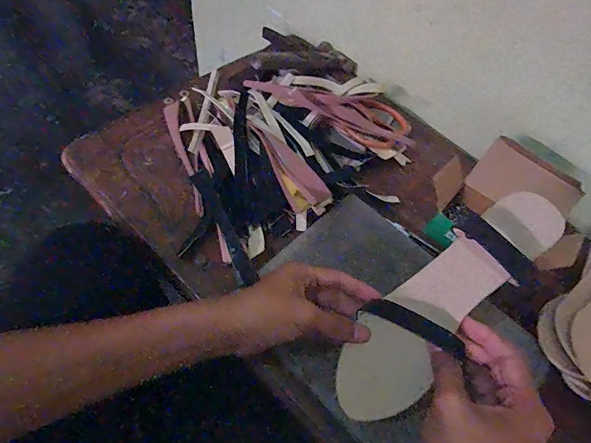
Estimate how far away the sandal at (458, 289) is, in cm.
31.3
